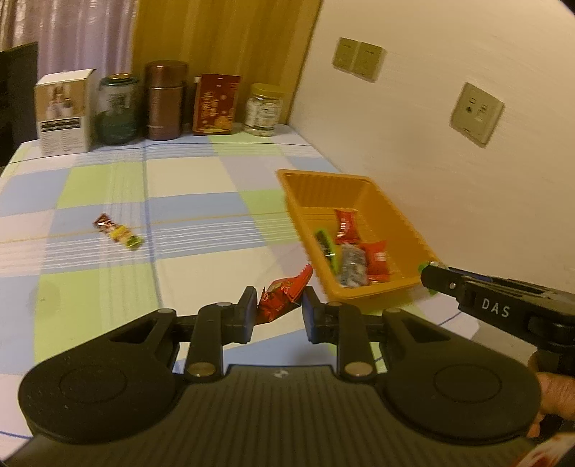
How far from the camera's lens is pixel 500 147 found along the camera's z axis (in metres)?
0.319

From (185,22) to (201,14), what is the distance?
4.7cm

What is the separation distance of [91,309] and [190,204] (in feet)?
0.823

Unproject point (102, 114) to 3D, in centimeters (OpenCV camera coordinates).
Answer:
(-42.3, -26.9, 49.7)

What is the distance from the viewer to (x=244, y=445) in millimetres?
38

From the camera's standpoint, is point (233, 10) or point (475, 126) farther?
point (233, 10)

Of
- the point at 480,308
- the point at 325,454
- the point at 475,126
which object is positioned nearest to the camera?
the point at 325,454

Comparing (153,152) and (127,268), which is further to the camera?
(153,152)

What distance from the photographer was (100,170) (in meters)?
0.468

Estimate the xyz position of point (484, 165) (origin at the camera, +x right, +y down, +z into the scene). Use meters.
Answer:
(0.349, -0.105, 0.353)

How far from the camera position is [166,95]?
549mm

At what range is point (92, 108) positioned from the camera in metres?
0.476

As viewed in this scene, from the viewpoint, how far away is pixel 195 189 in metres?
0.492

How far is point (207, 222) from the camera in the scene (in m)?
0.430

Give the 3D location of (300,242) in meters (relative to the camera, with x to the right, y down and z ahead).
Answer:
(0.033, 0.025, 0.441)

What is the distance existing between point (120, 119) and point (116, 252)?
0.372 meters

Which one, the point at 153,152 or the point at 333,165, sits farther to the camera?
the point at 333,165

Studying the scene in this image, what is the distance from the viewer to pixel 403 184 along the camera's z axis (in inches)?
20.44

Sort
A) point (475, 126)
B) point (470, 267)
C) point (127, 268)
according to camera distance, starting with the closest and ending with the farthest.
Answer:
1. point (127, 268)
2. point (475, 126)
3. point (470, 267)

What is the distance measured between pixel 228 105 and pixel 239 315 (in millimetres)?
660

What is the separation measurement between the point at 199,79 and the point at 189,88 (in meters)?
0.080

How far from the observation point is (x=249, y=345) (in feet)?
0.941

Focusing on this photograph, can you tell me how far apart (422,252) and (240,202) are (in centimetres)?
33.4
